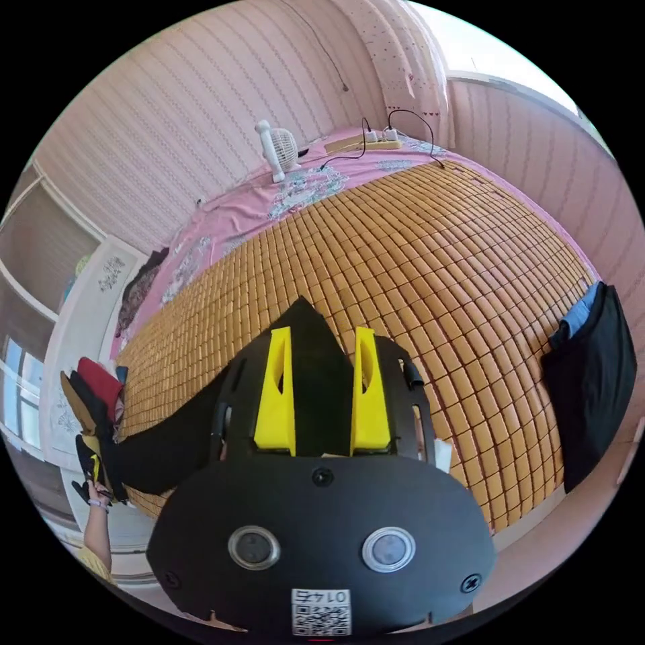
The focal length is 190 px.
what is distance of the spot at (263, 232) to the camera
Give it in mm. Somewhere near 581 millimeters.
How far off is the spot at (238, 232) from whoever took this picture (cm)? About 66.5 centimeters.
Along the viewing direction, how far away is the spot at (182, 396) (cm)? It's about 41.2 centimeters away.
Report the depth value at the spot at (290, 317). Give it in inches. 14.7 inches, roughly.
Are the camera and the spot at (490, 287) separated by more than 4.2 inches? Yes
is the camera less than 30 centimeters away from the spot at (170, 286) No
